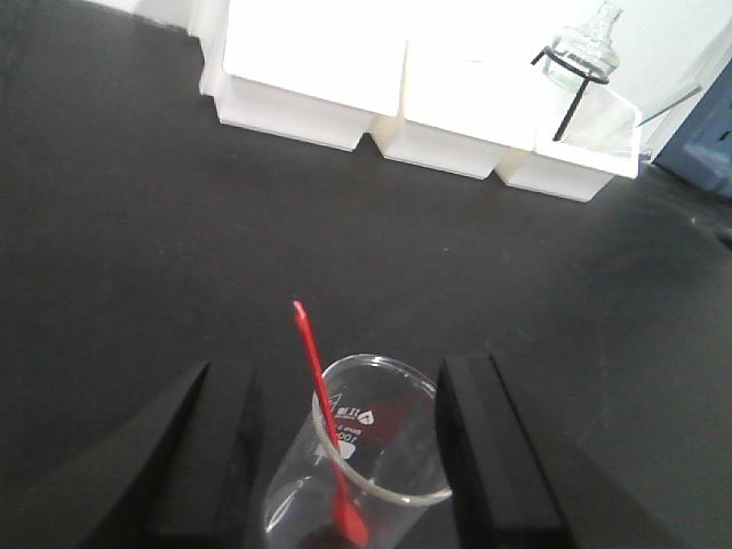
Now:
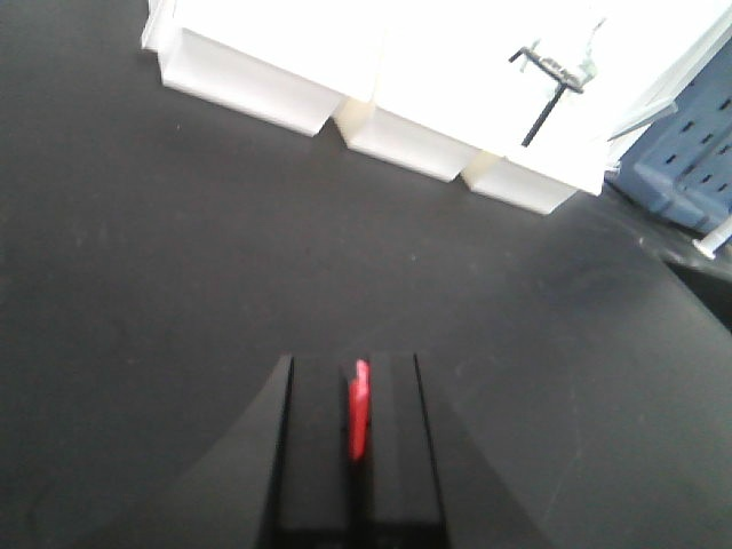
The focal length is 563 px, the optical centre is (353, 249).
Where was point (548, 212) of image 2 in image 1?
[587, 199]
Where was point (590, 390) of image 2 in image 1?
[624, 358]
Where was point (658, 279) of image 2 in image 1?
[711, 257]
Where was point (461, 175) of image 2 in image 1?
[495, 172]
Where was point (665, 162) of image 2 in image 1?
[718, 140]
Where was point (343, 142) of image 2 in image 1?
[380, 153]
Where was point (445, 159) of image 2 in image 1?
[477, 159]
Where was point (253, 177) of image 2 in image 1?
[299, 191]
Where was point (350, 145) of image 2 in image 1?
[386, 155]
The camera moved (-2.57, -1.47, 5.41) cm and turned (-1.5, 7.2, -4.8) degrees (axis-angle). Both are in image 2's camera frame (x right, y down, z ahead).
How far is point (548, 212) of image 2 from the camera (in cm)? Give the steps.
In image 1: (587, 199)
Lens distortion: small
With the camera's turn undone = (587, 199) rotated by (1.5, -7.2, 4.8) degrees = (512, 203)
Shift in x = 512 − 548 = -36 px
Pixels from centre = 512 − 353 = 159 px
Depth = (focal length × move right − pixels from centre × move ahead) / shift = (563 × (-2.57) − 159 × 5.41) / (-36) = (-1446.91 − 860.19) / (-36) = -2307.1 / (-36) = 64.1 cm
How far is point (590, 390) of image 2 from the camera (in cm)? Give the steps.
In image 1: (624, 358)
Lens distortion: small
With the camera's turn undone = (624, 358) rotated by (1.5, -7.2, 4.8) degrees = (532, 356)
Shift in x = 532 − 590 = -58 px
Pixels from centre = 532 − 353 = 179 px
Depth = (focal length × move right − pixels from centre × move ahead) / shift = (563 × (-2.57) − 179 × 5.41) / (-58) = (-1446.91 − 968.39) / (-58) = -2415.3 / (-58) = 41.6 cm
